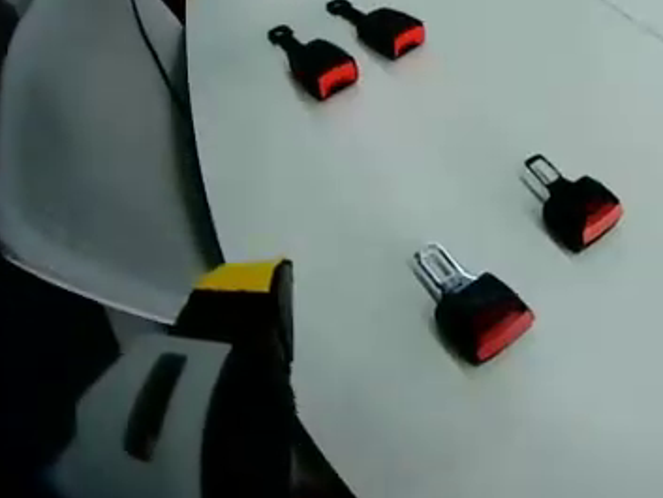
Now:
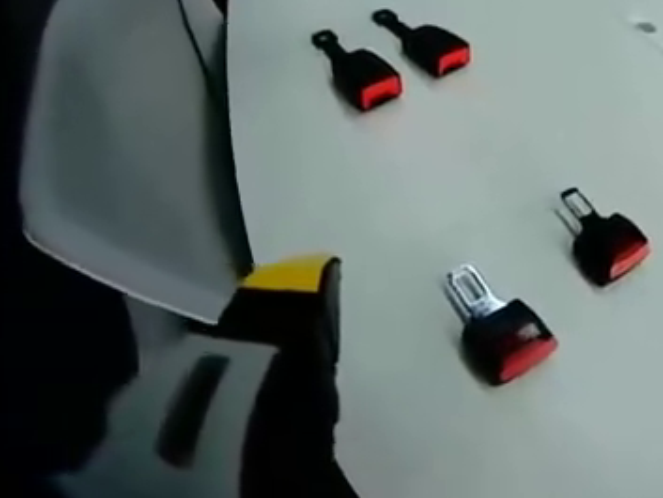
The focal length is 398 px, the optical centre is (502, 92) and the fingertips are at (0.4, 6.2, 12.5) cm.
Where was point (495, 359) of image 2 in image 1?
[471, 337]
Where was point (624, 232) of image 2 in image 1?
[595, 194]
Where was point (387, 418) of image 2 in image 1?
[367, 405]
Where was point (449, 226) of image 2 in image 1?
[415, 205]
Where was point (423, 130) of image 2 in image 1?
[383, 113]
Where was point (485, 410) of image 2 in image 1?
[466, 391]
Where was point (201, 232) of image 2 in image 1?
[171, 233]
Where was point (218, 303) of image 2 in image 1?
[177, 303]
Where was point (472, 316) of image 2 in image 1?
[443, 294]
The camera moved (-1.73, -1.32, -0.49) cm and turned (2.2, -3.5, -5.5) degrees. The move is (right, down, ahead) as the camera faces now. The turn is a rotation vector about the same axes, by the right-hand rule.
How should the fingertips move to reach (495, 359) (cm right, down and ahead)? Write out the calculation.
In image 1: (471, 337)
Lens distortion: too large to triangulate
Depth by eye: about 19.8 cm
Right of the camera: about -0.4 cm
Down from the camera: about 15.9 cm
From the fingertips = (right, down, depth) - fingertips = (-0.4, 15.9, 19.8) - (0.4, 6.2, 12.5) = (-0.8, 9.7, 7.3) cm
If I closed now, would that point be between the fingertips? no
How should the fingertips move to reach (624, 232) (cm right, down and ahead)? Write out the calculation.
In image 1: (595, 194)
Lens distortion: too large to triangulate
Depth by eye: about 28.2 cm
Right of the camera: about 9.4 cm
Down from the camera: about 10.7 cm
From the fingertips = (right, down, depth) - fingertips = (9.4, 10.7, 28.2) - (0.4, 6.2, 12.5) = (9.0, 4.5, 15.7) cm
If I closed now, would that point be between the fingertips? no
